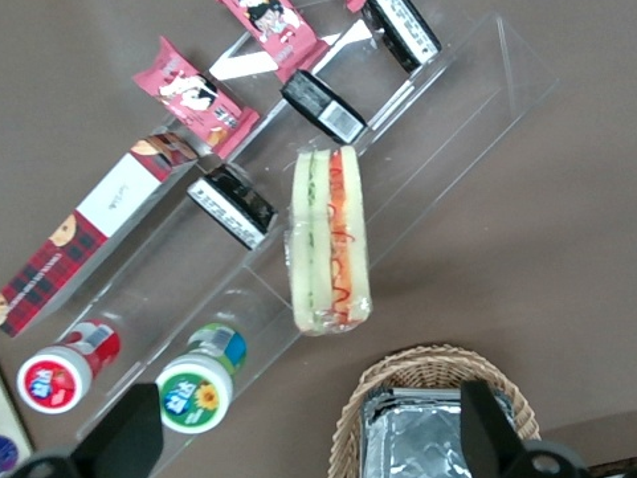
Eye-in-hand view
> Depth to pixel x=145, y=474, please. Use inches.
About 5.2 in.
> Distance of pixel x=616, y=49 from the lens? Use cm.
51.2 cm, roughly.
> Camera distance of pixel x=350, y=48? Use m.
Its depth is about 0.532 m.
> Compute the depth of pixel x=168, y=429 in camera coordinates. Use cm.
Around 57.3 cm.
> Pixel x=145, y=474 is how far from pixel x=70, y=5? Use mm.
About 563 mm.
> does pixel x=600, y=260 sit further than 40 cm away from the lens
yes
